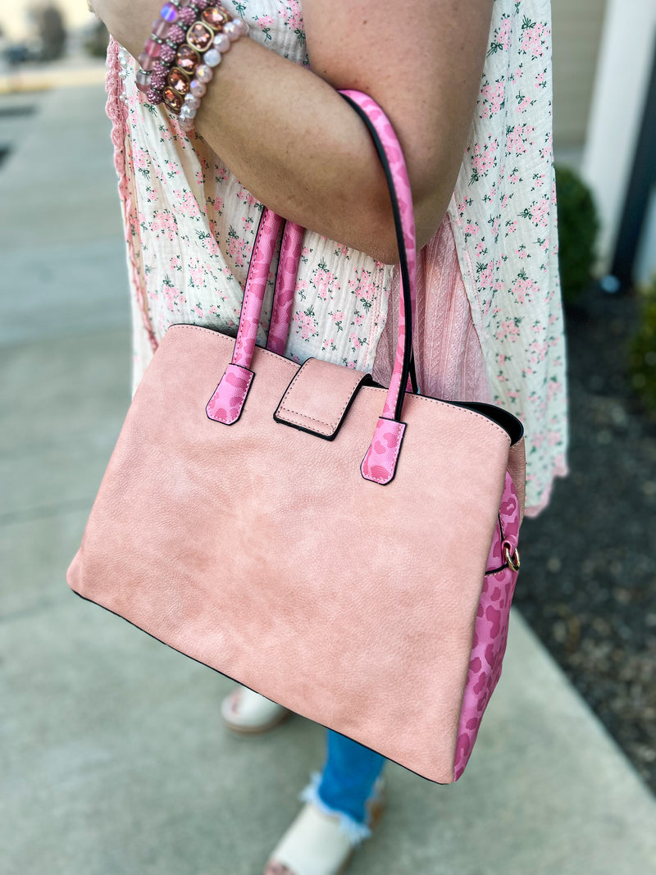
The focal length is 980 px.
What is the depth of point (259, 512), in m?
0.703
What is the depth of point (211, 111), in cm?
62.8
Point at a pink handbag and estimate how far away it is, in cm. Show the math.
Position in the image: (319, 521)
Endpoints: (198, 327), (450, 779)
Size in the image = √((450 - 198)² + (779 - 327)²) = 518 px
True size ≈ 36.8 cm
Distance from the camera = focal length · true size / size in the image = 980 · 36.8 / 518 = 69.6 cm
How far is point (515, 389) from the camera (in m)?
0.862
